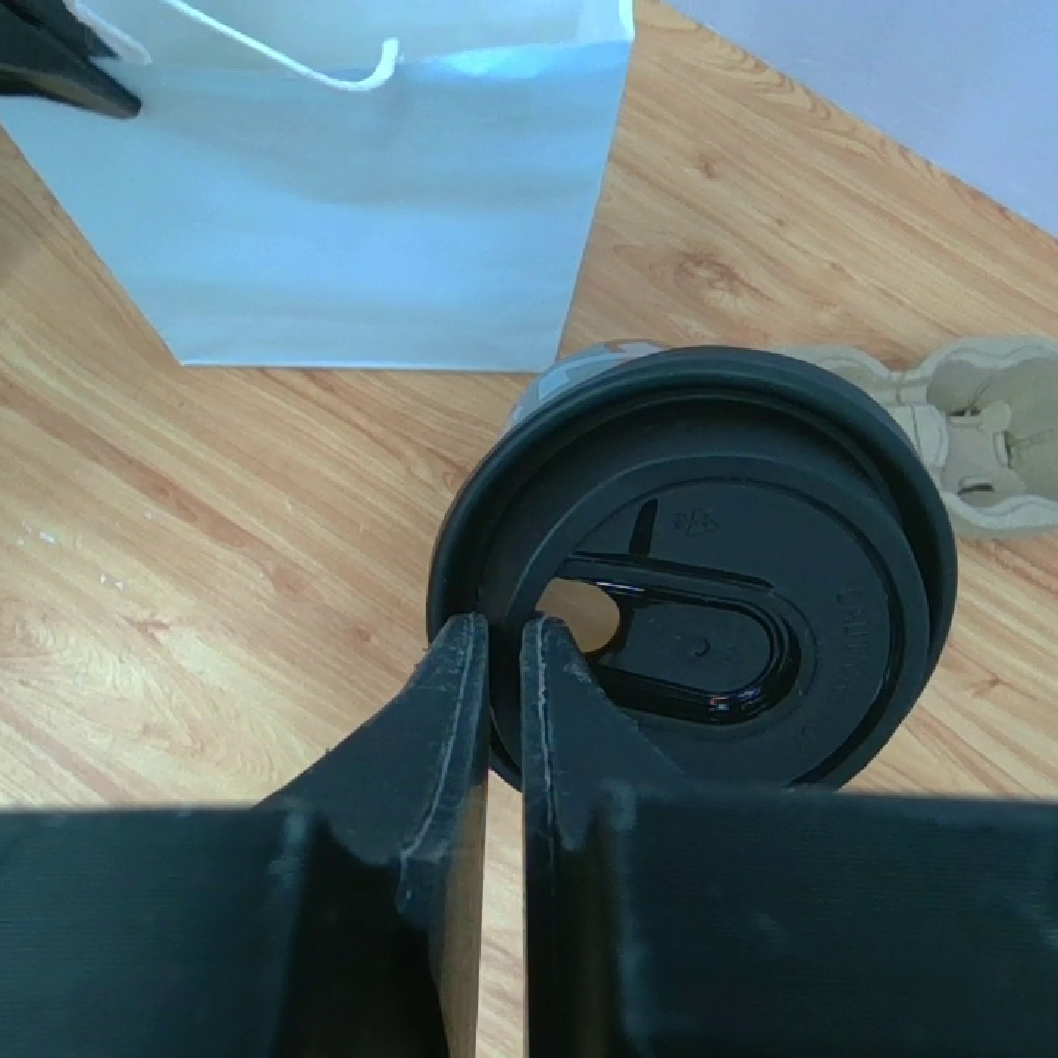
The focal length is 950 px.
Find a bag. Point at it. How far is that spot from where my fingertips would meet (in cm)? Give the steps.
Where the fingertips would meet: at (496, 634), depth ≈ 14.9 cm
Bag: at (332, 218), depth ≈ 37.6 cm
Ahead = object depth - fingertip depth = 37.6 - 14.9 = 22.7 cm
Right of the fingertips ≈ -6.6 cm
Down from the fingertips ≈ -13.9 cm
Distance = √(ahead² + right² + down²) = √(22.7² + (-6.6)² + (-13.9)²) = 27.4 cm
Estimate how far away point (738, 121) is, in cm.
59.5
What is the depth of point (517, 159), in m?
0.34
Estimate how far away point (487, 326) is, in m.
0.48
